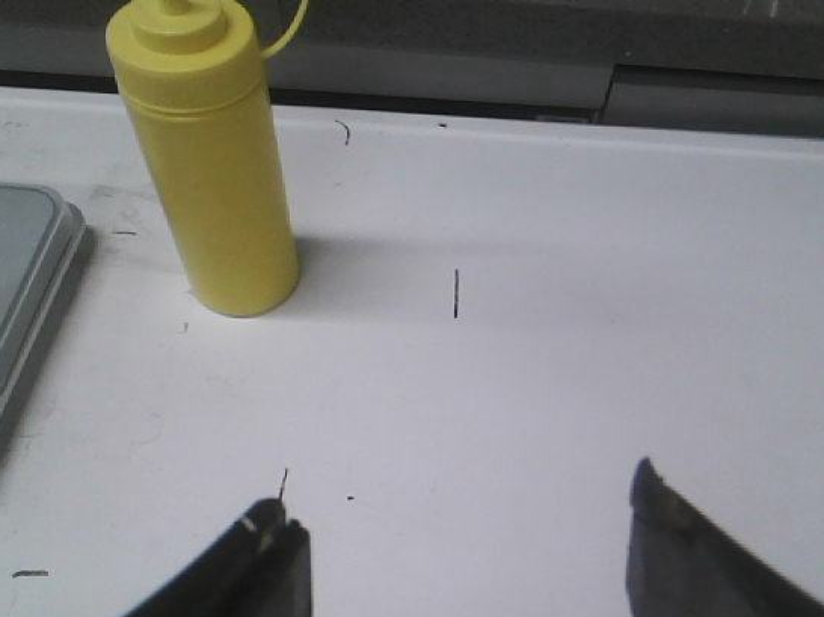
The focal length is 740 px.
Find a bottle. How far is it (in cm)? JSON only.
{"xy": [187, 59], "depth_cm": 30.1}
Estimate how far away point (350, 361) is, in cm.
41.8
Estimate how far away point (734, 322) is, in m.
0.449
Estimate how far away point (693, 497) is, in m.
0.381
